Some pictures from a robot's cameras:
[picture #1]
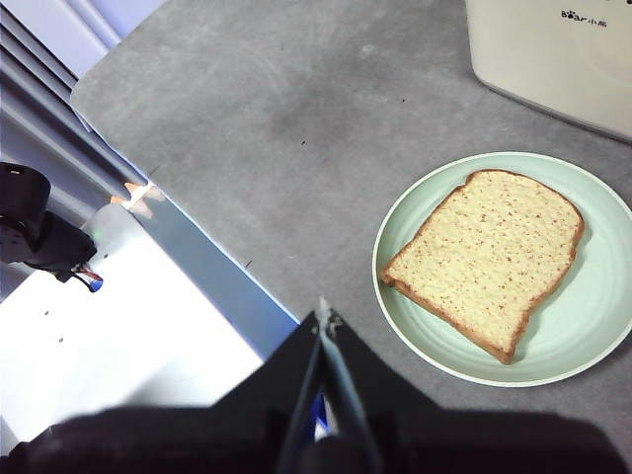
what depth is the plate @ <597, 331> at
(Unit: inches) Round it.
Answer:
13 inches
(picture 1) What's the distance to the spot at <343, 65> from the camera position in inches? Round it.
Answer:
22 inches
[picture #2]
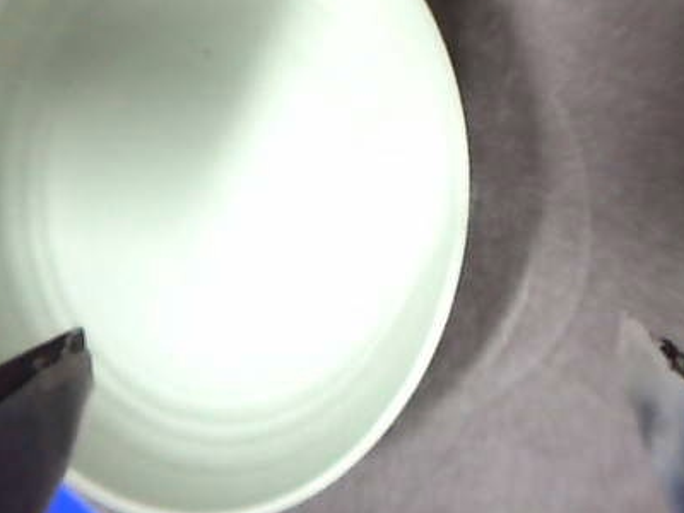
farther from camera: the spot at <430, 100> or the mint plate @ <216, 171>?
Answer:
the mint plate @ <216, 171>
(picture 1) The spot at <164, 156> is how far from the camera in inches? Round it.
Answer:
23 inches
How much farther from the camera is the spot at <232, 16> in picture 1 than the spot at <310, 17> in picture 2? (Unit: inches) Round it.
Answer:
18 inches
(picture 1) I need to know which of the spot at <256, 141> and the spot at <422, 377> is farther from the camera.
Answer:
the spot at <256, 141>
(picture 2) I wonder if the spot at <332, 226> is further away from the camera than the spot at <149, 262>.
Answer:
no
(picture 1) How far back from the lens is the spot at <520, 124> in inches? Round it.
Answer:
17 inches
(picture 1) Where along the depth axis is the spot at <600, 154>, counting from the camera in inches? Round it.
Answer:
15 inches
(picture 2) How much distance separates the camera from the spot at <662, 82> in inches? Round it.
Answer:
8 inches
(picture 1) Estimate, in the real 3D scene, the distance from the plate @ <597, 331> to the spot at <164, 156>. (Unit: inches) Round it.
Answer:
20 inches
